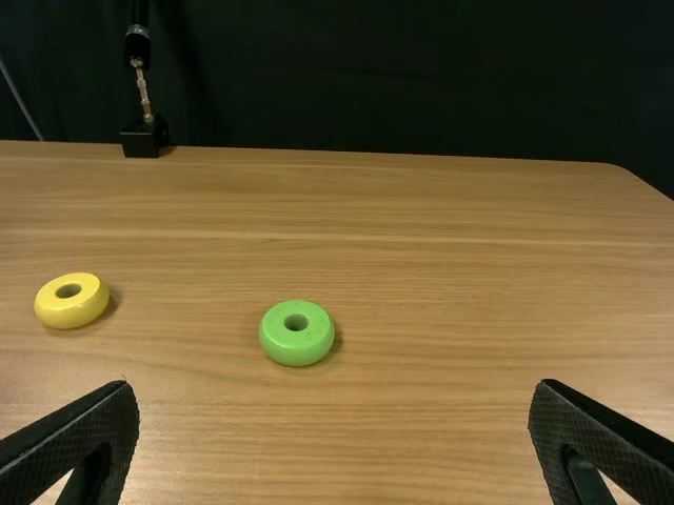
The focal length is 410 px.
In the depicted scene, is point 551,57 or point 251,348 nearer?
point 251,348

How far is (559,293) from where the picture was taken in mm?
359

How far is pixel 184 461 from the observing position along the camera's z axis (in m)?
0.225

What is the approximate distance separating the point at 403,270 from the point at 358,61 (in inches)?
14.90

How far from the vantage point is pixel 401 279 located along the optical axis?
0.364 m

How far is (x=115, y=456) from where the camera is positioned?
86mm

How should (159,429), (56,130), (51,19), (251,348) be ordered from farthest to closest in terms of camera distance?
(56,130) → (51,19) → (251,348) → (159,429)

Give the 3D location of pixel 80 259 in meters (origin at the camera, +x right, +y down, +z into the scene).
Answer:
(-0.226, 0.004, 0.367)

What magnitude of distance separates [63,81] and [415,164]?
0.545m

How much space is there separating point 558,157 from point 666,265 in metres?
0.319

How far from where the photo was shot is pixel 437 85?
24.26 inches

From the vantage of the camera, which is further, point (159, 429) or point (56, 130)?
point (56, 130)

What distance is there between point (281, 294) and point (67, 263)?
0.644 feet

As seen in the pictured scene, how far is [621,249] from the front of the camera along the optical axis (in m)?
0.421

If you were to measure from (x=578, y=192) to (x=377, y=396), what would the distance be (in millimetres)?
428

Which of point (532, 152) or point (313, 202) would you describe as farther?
point (532, 152)

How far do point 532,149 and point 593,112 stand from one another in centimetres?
10.0

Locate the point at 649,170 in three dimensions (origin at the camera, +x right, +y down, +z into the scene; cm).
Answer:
(53.2, -14.0, 67.4)

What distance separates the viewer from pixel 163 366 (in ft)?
0.906

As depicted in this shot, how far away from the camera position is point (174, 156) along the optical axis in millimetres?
560

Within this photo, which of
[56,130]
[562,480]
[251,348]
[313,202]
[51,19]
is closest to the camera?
[562,480]

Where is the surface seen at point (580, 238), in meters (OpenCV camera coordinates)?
(0.270, -0.017, 0.436)

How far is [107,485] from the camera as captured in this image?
3.30 inches
